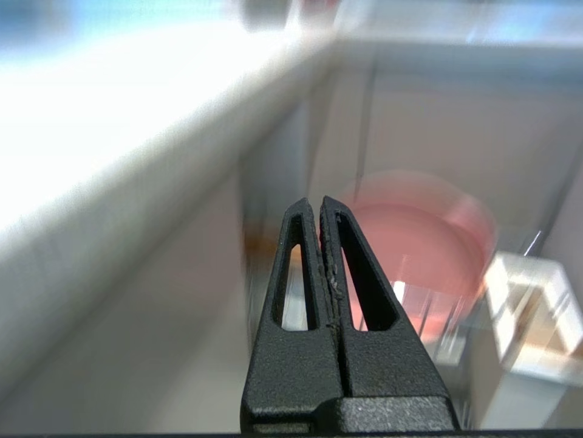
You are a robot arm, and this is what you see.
[INFO] closest to lens, the spot at pixel 439,196 or the spot at pixel 576,36: spot at pixel 576,36
[INFO] the spot at pixel 454,245 depth (centimetres): 53.2
[INFO] range to the spot at pixel 478,333 (centimetres): 50.0
